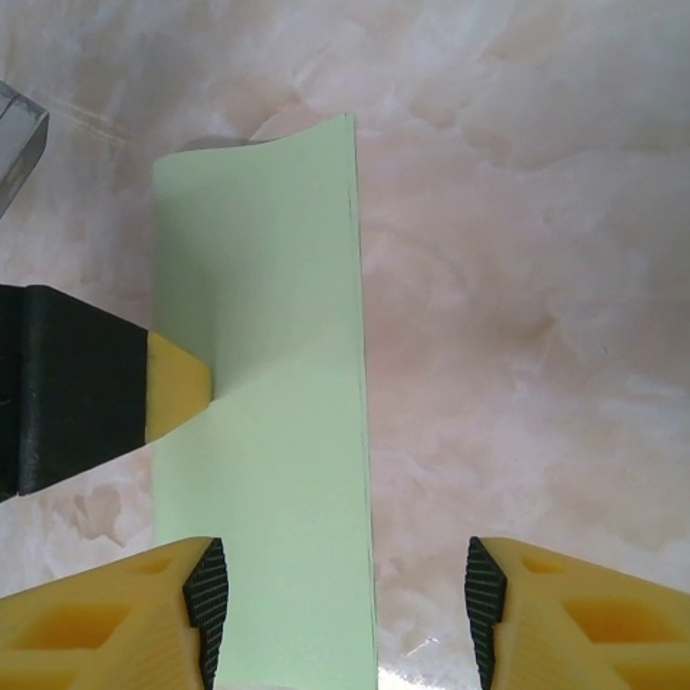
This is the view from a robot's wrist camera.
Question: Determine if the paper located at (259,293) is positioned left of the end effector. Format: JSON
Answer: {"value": true}

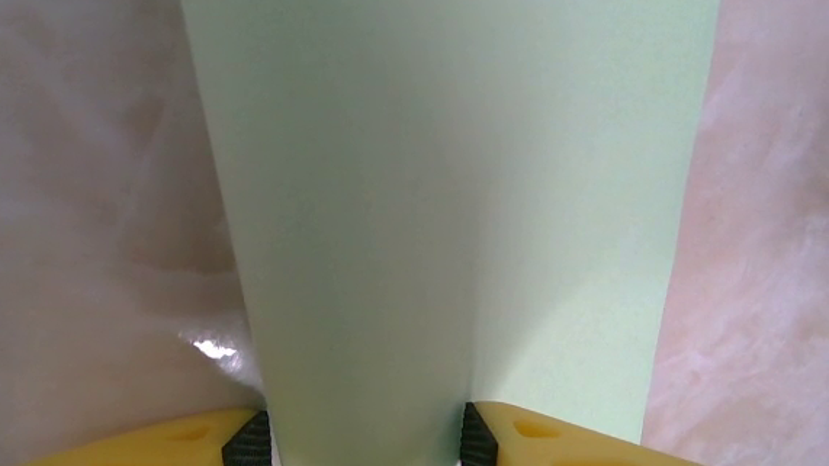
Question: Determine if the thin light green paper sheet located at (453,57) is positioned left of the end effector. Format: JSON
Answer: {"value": false}

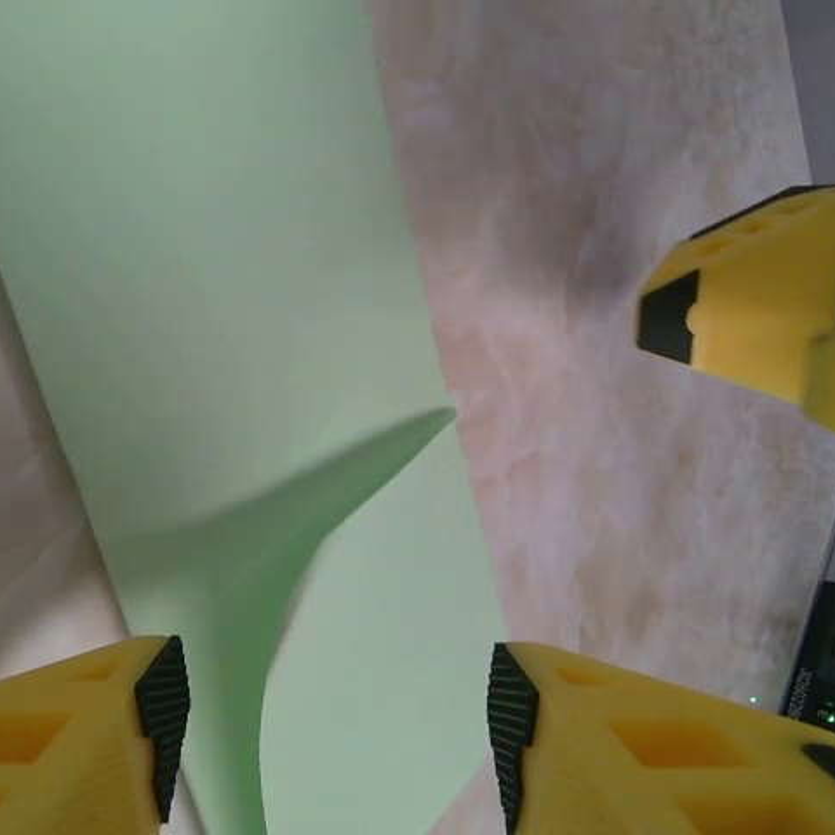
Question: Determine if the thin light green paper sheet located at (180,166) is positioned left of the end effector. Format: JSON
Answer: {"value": true}

